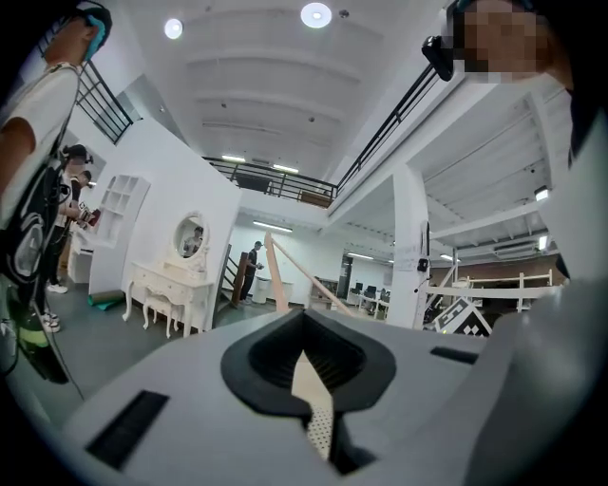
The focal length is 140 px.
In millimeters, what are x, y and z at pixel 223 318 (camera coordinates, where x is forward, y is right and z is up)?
(2255, -1458, -1436)

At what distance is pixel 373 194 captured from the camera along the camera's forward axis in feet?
6.108

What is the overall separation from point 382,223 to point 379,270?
2060mm

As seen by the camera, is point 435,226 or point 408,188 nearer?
point 408,188

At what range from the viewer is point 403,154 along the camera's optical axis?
4.069ft

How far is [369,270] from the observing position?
4.605 meters

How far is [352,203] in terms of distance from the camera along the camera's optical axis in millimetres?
2358

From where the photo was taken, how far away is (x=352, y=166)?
3.095 meters

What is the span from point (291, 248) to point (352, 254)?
2.056m

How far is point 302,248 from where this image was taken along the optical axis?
4683 mm

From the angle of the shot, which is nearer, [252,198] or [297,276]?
[252,198]

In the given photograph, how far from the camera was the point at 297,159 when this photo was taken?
6.115 metres

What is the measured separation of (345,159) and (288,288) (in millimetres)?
4608

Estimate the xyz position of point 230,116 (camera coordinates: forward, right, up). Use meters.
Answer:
(3.995, -2.705, 4.655)

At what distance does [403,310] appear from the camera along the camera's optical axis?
0.968 m

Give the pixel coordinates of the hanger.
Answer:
(276, 285)

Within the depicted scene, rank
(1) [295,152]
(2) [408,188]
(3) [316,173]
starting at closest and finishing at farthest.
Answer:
(2) [408,188] → (1) [295,152] → (3) [316,173]

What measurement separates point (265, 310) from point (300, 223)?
8.330ft
